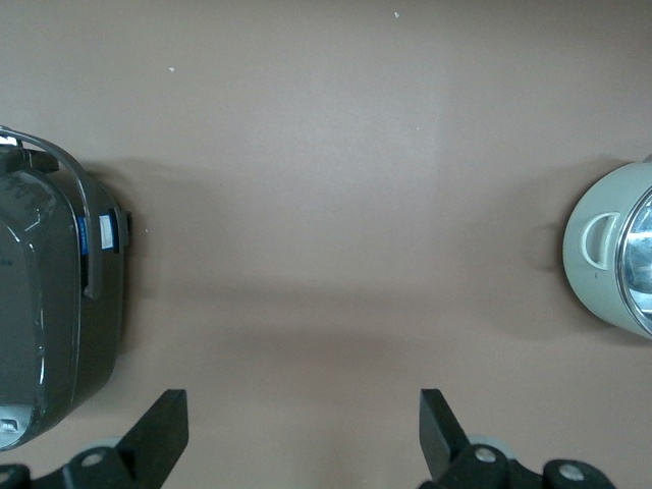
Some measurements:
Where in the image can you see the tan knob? I can't spot any tan knob.
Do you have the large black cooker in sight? yes
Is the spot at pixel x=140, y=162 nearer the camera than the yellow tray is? I don't see the yellow tray anywhere in the frame.
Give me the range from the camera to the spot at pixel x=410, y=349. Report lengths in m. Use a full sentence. From the viewpoint of this photo, the spot at pixel x=410, y=349 is 0.622 m away.
